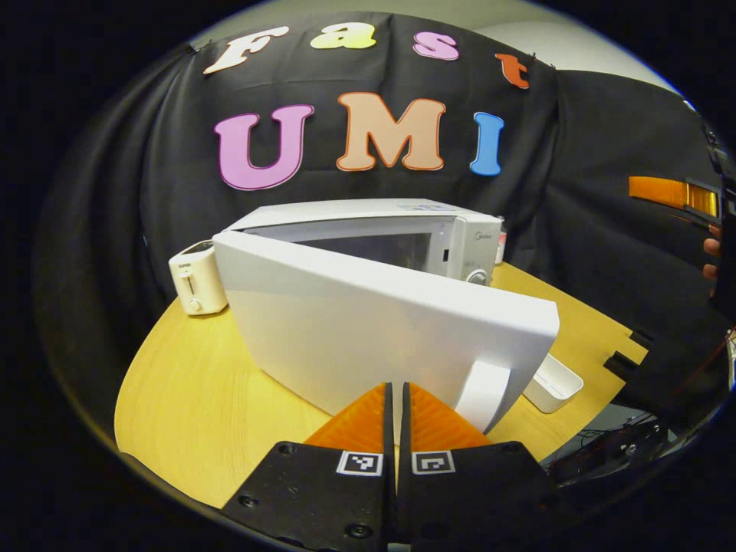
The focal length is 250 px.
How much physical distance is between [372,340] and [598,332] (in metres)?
0.579

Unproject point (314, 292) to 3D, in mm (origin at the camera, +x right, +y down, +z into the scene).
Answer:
(-37, 13, 164)

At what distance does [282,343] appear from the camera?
0.233 meters

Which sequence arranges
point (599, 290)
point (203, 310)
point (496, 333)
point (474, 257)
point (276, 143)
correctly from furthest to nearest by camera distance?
point (599, 290), point (276, 143), point (203, 310), point (474, 257), point (496, 333)

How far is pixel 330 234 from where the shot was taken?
299mm

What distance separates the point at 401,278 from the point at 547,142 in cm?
109.2

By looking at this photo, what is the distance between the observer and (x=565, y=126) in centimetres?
59.9

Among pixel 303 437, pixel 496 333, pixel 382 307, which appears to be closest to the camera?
pixel 496 333

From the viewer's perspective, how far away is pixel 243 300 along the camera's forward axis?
0.808ft

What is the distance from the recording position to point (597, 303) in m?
0.787

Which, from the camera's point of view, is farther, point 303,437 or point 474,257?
point 474,257

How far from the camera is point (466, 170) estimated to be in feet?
2.326

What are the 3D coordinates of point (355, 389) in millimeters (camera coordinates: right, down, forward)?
(-14, 112, 195)

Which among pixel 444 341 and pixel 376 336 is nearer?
pixel 444 341

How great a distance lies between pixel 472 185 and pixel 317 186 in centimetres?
51.5

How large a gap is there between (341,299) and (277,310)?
85 mm

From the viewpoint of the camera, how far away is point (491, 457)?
0.179 feet

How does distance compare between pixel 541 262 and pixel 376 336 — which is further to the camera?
pixel 541 262

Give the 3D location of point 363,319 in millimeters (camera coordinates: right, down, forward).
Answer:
(-3, 30, 149)

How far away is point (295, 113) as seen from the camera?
1.774 ft

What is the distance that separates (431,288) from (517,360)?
0.216 ft

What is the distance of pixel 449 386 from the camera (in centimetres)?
13.6

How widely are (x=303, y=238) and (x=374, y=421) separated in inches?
9.71
